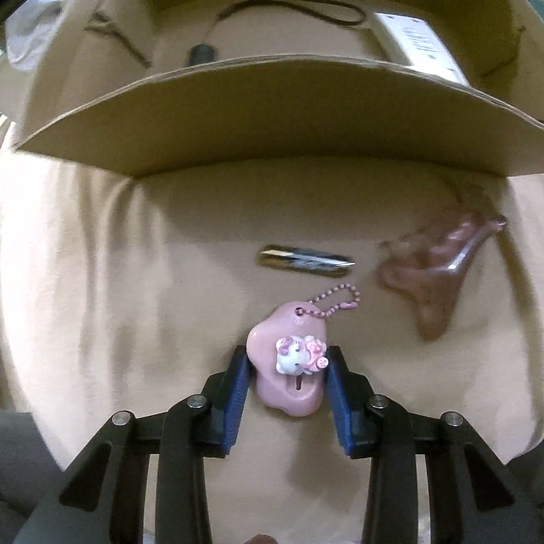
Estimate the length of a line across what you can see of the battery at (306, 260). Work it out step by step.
Physical span ≈ 4.7 cm
Edges: (258, 253), (352, 268)
Apparent span = √((352 - 258)² + (268 - 253)²) = 95 px
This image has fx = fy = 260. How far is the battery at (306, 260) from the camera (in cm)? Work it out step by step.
Depth = focal length × physical span / apparent span = 260 × 4.7 / 95 = 12.9 cm
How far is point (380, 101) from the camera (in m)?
0.062
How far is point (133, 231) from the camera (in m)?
0.125
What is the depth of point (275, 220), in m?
0.126
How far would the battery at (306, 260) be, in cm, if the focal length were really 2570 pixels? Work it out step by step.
Depth = focal length × physical span / apparent span = 2570 × 4.7 / 95 = 127.1 cm
